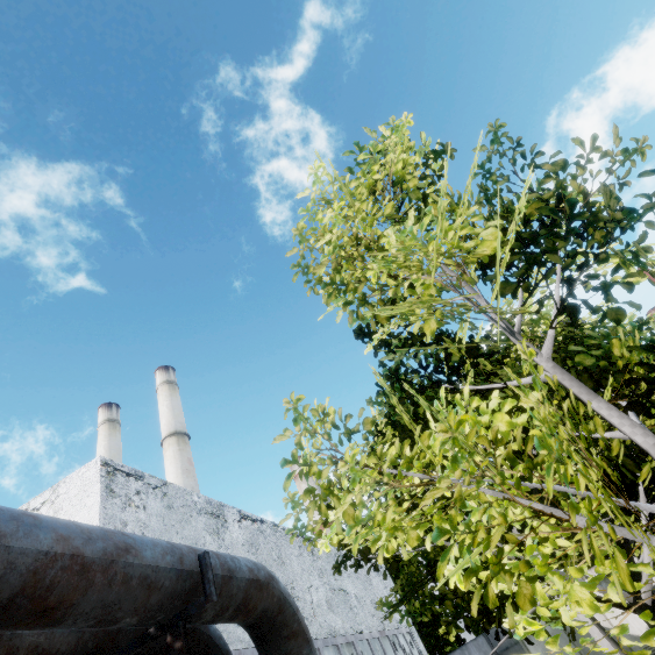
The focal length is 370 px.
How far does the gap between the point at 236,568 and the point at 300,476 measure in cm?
156

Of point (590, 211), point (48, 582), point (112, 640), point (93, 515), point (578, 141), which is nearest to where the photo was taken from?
point (48, 582)

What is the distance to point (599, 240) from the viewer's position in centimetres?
435

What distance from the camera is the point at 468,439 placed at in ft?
8.28

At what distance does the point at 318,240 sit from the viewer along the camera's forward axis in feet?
17.4

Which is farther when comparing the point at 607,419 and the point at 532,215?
the point at 532,215

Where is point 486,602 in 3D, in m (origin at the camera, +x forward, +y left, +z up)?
(2.47, -1.05, -1.82)

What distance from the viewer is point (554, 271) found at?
3.87 metres

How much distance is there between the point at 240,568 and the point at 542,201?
5.14 meters

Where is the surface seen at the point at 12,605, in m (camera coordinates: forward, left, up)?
(1.88, 1.67, -1.47)

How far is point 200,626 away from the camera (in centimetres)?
404

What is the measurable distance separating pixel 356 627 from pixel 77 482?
10.0m

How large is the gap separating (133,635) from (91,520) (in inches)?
99.5

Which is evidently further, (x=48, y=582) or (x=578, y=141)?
(x=578, y=141)

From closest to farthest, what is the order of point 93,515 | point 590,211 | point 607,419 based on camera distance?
1. point 607,419
2. point 590,211
3. point 93,515

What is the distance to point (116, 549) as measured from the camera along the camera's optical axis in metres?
2.47

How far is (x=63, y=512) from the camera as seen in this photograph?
5486mm

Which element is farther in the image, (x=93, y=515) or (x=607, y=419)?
(x=93, y=515)

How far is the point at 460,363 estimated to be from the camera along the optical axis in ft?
16.0

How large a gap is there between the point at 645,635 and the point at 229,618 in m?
3.23

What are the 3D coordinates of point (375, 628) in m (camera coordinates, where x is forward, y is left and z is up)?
(12.69, -1.62, -10.39)

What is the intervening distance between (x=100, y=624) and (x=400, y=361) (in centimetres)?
486

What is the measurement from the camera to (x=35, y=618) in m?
2.01
